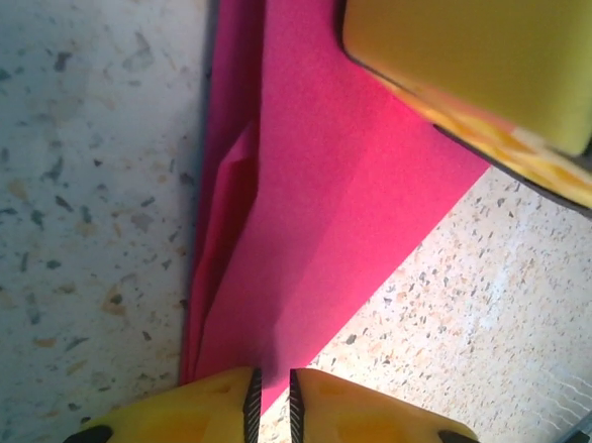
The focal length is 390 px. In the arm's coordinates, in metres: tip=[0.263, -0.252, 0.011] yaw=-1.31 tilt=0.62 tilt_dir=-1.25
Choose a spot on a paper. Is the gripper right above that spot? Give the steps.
Paper: at (327, 181)
Spot straight below the gripper: (266, 377)
Gap right in the picture ≈ 0.014 m
Gap up in the picture ≈ 0.047 m
Picture right, in the arm's axes = (cos(yaw), sin(yaw)) = (cos(-1.31), sin(-1.31)) = (0.258, -0.966)
Picture up, in the arm's axes = (-sin(yaw), cos(yaw)) = (0.966, 0.258)
Move = gap right × picture right + gap up × picture up = 0.014 × (0.258, -0.966) + 0.047 × (0.966, 0.258) = (0.049, -0.001) m
Goal = tip + move = (0.263, -0.252) + (0.049, -0.001) = (0.312, -0.253) m
Length of the move = √(0.049² + (-0.001)²) = 0.049 m
Lined up (within 0.02 m)? 0.049 ≥ 0.02, so no
